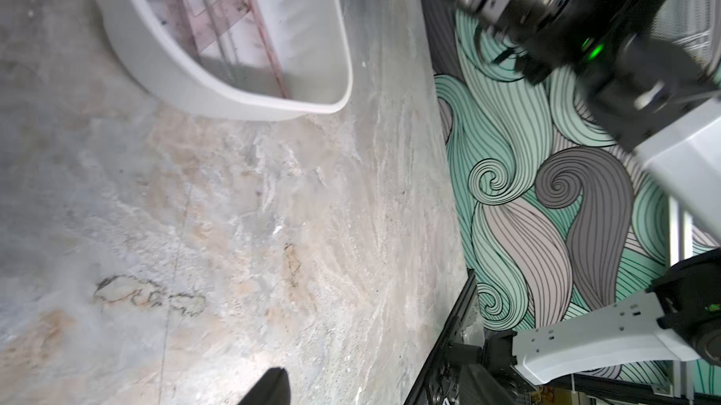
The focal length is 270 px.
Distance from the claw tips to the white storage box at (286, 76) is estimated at 26.7 centimeters.
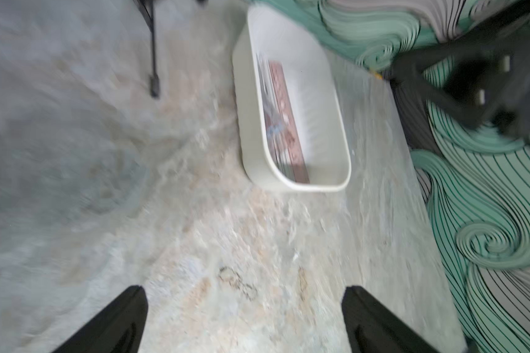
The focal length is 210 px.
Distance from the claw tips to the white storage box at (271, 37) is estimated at 35.3 centimeters.
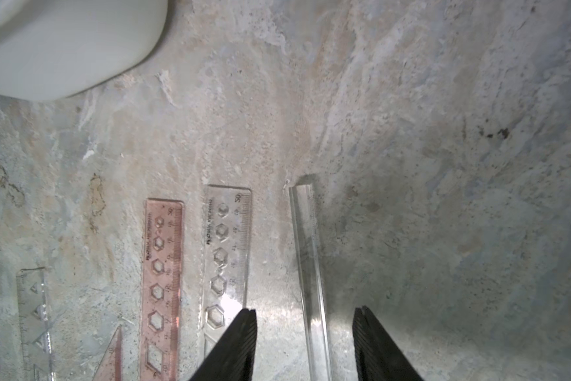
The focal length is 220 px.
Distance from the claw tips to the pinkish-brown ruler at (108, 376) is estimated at 17.6 centimeters.
